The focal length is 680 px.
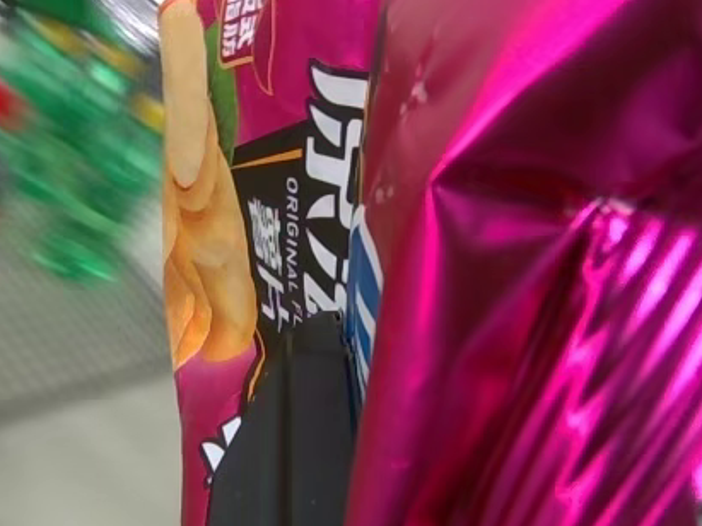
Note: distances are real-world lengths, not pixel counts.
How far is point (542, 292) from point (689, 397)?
16mm

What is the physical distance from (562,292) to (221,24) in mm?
88

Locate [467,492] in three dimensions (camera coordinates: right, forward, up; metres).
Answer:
(0.011, 0.065, -0.022)

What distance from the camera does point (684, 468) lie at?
6.2 centimetres

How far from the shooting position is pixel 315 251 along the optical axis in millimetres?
102

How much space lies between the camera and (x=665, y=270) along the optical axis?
0.062 metres

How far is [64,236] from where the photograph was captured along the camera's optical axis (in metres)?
0.511

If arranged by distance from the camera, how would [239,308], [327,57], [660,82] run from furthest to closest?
1. [239,308]
2. [327,57]
3. [660,82]

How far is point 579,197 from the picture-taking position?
0.202 ft

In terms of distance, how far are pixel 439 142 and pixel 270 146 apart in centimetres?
5.2

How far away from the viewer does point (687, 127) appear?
2.33 inches

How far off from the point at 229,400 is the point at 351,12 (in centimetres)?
7.0

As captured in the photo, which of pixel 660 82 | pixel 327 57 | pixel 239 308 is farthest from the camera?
pixel 239 308

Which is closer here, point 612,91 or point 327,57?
point 612,91

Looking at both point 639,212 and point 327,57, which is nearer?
point 639,212

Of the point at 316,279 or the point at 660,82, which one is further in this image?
the point at 316,279

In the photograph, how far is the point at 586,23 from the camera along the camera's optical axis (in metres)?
0.057

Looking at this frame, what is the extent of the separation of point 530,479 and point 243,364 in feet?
0.222

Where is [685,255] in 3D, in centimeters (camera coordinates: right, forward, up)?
(2.9, 6.2, 0.1)

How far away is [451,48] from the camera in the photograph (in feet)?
0.228

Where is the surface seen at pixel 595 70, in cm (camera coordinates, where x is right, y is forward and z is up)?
(2.0, 5.8, 1.6)

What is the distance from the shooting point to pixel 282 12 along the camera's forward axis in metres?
0.105

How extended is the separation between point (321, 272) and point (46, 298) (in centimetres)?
44.9
